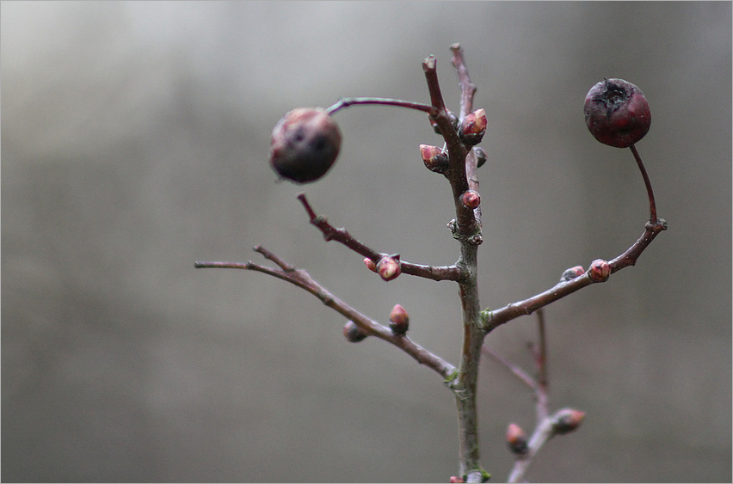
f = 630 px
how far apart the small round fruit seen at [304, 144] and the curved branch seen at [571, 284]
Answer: Roughly 4.1 cm.
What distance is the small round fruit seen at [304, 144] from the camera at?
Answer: Roughly 7.0 cm.
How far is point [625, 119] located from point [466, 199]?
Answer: Roughly 2.4 cm.
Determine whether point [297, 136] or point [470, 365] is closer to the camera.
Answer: Point [297, 136].
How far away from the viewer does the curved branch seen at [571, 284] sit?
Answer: Roughly 8.5 cm.
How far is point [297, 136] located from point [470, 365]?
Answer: Roughly 4.3 cm.
